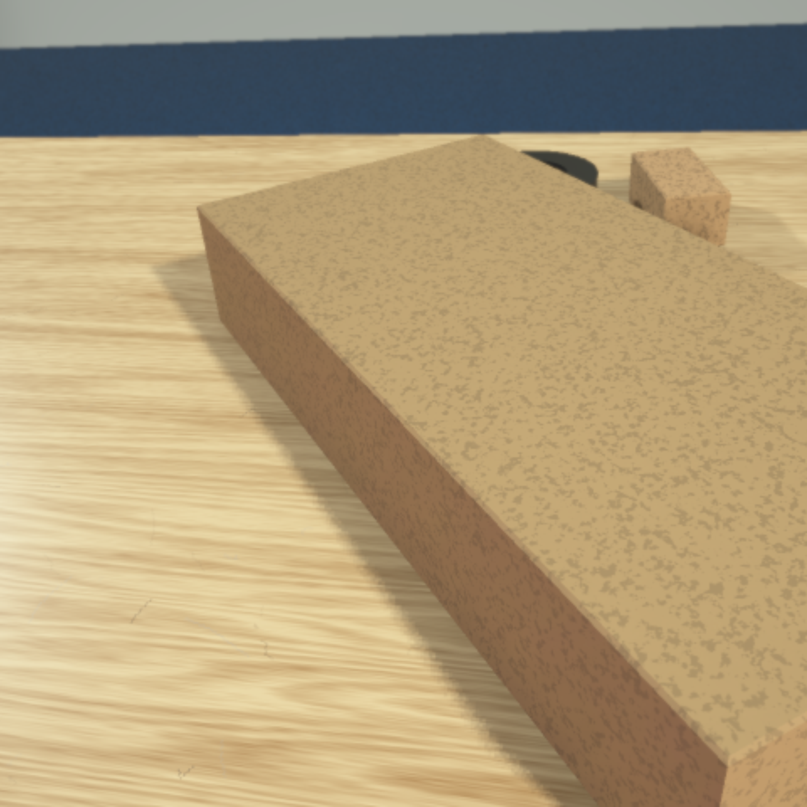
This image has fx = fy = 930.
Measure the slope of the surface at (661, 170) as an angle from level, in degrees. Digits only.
1
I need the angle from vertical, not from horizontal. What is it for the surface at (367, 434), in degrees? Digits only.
0
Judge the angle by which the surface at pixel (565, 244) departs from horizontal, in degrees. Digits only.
0
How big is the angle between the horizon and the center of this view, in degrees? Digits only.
34
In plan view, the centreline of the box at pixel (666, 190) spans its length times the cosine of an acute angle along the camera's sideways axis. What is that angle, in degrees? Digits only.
87
